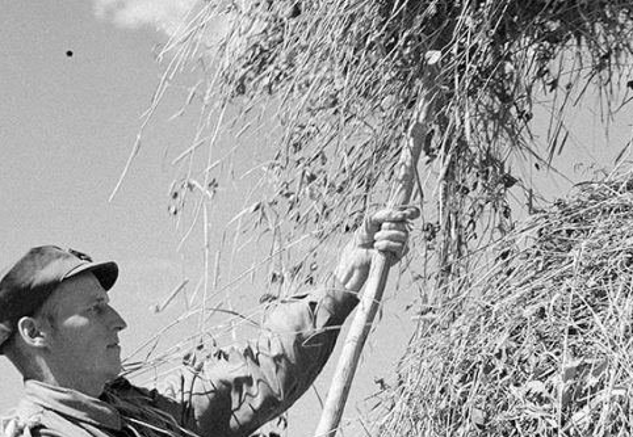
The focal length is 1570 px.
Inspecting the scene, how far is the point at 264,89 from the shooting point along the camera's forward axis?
3.55 metres

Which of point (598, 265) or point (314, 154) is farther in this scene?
point (314, 154)

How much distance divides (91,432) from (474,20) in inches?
45.7

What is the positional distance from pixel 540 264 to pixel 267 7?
0.95 m

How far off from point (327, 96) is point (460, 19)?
0.37 meters

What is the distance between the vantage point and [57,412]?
307cm

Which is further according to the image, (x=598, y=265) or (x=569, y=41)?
(x=569, y=41)

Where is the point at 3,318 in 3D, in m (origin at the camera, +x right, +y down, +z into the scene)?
(-0.62, 0.20, 3.18)

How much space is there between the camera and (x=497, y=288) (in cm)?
300

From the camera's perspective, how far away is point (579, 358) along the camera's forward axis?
2.76 meters

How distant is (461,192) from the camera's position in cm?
344

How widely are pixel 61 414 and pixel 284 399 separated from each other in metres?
0.55

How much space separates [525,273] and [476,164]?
0.51 m

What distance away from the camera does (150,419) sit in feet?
10.8

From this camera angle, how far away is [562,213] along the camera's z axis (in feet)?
10.1

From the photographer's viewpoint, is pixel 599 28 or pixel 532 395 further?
pixel 599 28

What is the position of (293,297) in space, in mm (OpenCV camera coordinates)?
(-50, 173, 3465)

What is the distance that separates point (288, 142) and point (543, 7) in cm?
64

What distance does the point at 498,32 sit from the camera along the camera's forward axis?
11.1ft

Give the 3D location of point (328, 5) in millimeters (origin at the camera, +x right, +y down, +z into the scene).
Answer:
(27, -455, 3359)

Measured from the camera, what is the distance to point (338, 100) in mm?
3438
